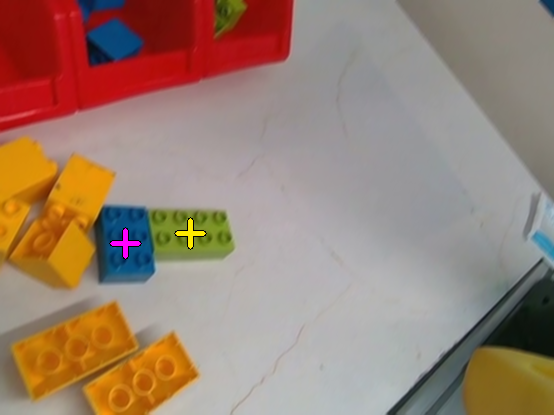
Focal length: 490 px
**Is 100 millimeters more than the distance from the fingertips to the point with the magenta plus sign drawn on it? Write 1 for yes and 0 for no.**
0

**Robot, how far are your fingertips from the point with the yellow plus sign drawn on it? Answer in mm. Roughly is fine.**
Approx. 250 millimeters.

